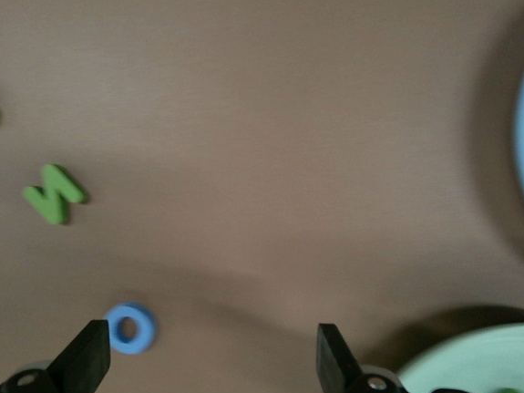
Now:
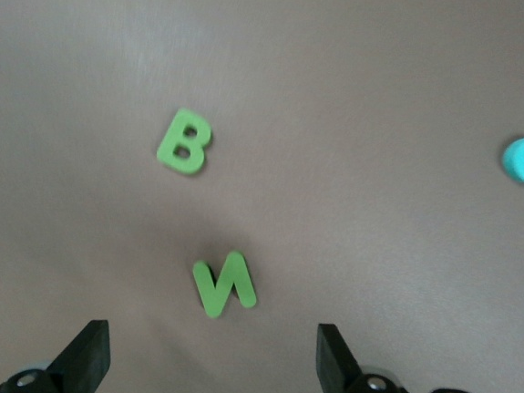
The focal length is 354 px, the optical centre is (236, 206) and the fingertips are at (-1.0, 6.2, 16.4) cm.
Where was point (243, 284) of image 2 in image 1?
[63, 185]
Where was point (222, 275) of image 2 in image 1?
[45, 187]
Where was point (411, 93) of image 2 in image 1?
out of view
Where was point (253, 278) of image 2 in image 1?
[72, 177]
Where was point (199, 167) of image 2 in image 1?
out of view
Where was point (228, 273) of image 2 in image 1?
[47, 183]
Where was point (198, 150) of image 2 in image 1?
out of view
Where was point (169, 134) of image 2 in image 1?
out of view
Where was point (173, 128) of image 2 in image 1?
out of view
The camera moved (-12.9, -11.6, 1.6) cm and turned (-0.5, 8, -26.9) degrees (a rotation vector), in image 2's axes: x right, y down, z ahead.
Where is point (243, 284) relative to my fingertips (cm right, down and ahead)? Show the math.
Match in image 1: (63, 185)
Lens distortion: small
Without the rotation = (63, 185) rotated by (0.5, -8, 26.9) degrees = (31, 86)
Shift in x = 31 - 243 = -212 px
Pixels from centre = 31 - 236 = -205 px
Depth = (focal length * move right - pixels from centre * move ahead) / shift = (354 * (-12.9) - (-205) * 1.6) / (-212) = (-4566.6 - (-328)) / (-212) = -4238.6 / (-212) = 20.0 cm
Right of the camera = (x - centre x) * depth / focal length = (243 - 236) * 20.0 / 354 = 0.4 cm
Down from the camera = (y - centre y) * depth / focal length = (284 - 206) * 20.0 / 354 = 4.4 cm
Offset = (right, down, depth) - fingertips = (0.4, 4.4, 20.0) - (-1.0, 6.2, 16.4) = (1.4, -1.8, 3.6) cm
Would closing now pinch that exact spot? no
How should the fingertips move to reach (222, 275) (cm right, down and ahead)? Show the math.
Match in image 1: (45, 187)
Lens distortion: small
Without the rotation = (45, 187) rotated by (0.5, -8, 26.9) degrees = (11, 78)
Shift in x = 11 - 222 = -211 px
Pixels from centre = 11 - 236 = -225 px
Depth = (focal length * move right - pixels from centre * move ahead) / shift = (354 * (-12.9) - (-225) * 1.6) / (-211) = (-4566.6 - (-360)) / (-211) = -4206.6 / (-211) = 19.9 cm
Right of the camera = (x - centre x) * depth / focal length = (222 - 236) * 19.9 / 354 = -0.8 cm
Down from the camera = (y - centre y) * depth / focal length = (275 - 206) * 19.9 / 354 = 3.9 cm
Offset = (right, down, depth) - fingertips = (-0.8, 3.9, 19.9) - (-1.0, 6.2, 16.4) = (0.2, -2.3, 3.5) cm
Would closing now pinch that exact spot? no
